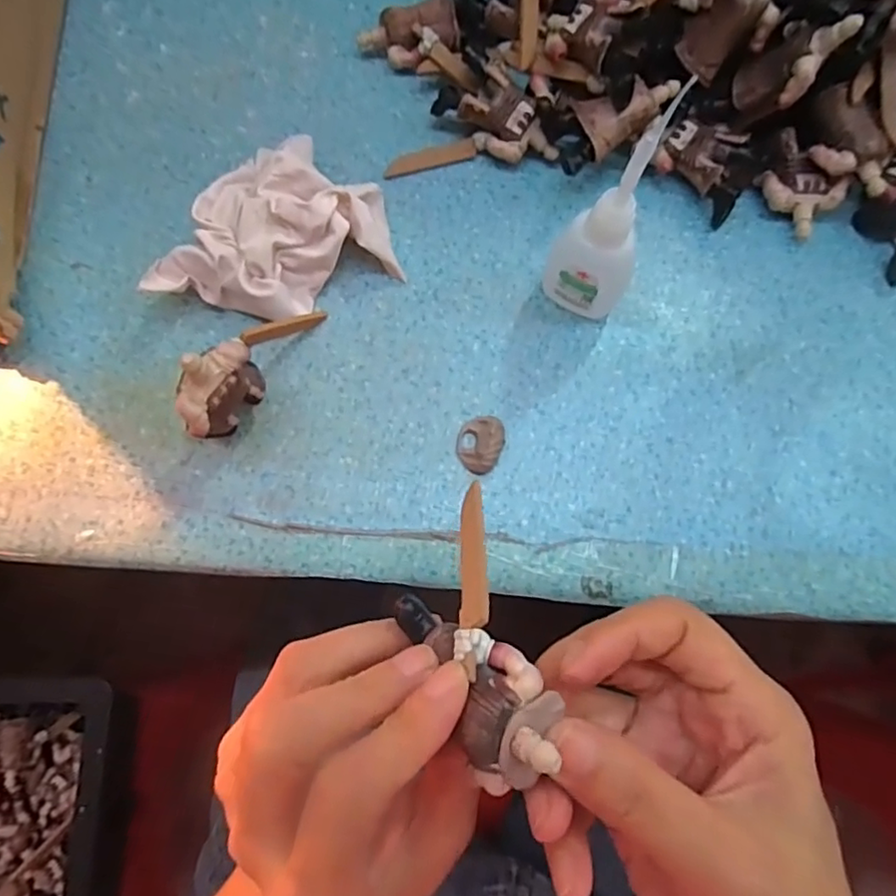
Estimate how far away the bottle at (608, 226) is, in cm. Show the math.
Endpoints: (695, 75), (575, 314)
Physical size ~ 9.8 cm
Apparent size = sqrt((695 - 575)**2 + (314 - 75)**2) = 267 px
Focal length ~ 610 px
Distance = focal length * physical size / apparent size = 610 * 9.8 / 267 = 22.4 cm
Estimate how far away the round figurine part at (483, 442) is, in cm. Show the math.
Endpoints: (480, 416), (480, 476)
Physical size ~ 2.5 cm
Apparent size = 476 - 416 = 60 px
Distance = focal length * physical size / apparent size = 610 * 2.5 / 60 = 25.4 cm
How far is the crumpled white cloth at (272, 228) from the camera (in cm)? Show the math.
Endpoints: (139, 282), (384, 199)
Physical size ~ 11.2 cm
Apparent size = sqrt((384 - 139)**2 + (282 - 199)**2) = 259 px
Distance = focal length * physical size / apparent size = 610 * 11.2 / 259 = 26.4 cm
